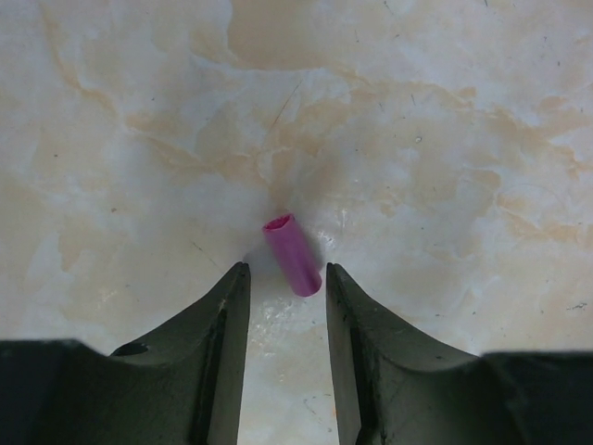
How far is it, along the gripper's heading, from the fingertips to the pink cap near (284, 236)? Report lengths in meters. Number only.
0.009
